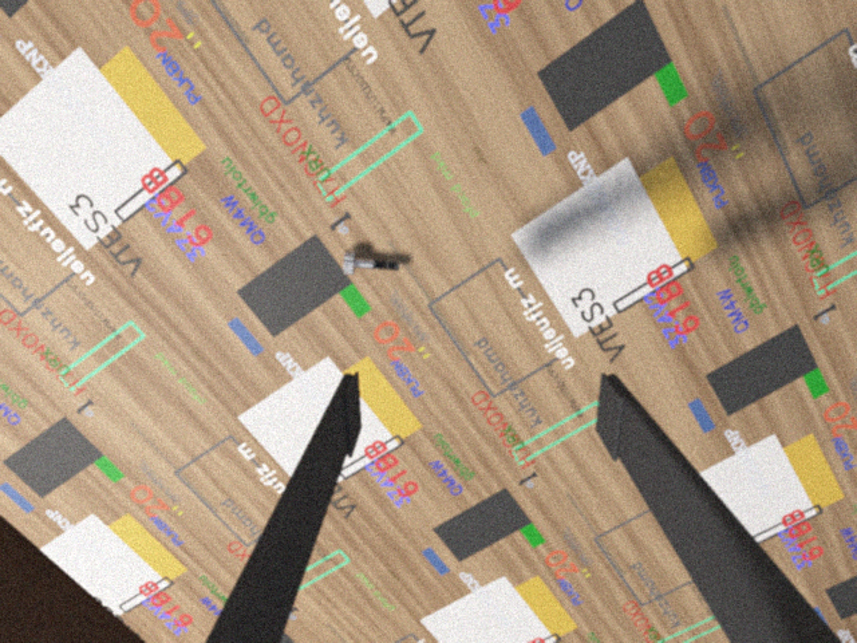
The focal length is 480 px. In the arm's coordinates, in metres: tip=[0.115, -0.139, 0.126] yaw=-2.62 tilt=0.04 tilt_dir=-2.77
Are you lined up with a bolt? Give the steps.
Bolt: pixel (366, 263)
Spot straight below the gripper: (460, 317)
Offset right in the image ≈ -0.045 m
Offset up in the image ≈ 0.030 m
Image right, in the arm's axes = (cos(yaw), sin(yaw)) = (cos(-2.62), sin(-2.62)) = (-0.867, -0.498)
Image up, in the arm's axes = (-sin(yaw), cos(yaw)) = (0.498, -0.867)
Move = offset right × image right + offset up × image up = -0.045 × (-0.867, -0.498) + 0.030 × (0.498, -0.867) = (0.054, -0.004) m
Goal = tip + move = (0.115, -0.139) + (0.054, -0.004) = (0.169, -0.143) m
Length of the move = √(0.054² + (-0.004)²) = 0.054 m
Lined up (within 0.02 m)? 0.054 ≥ 0.02, so no
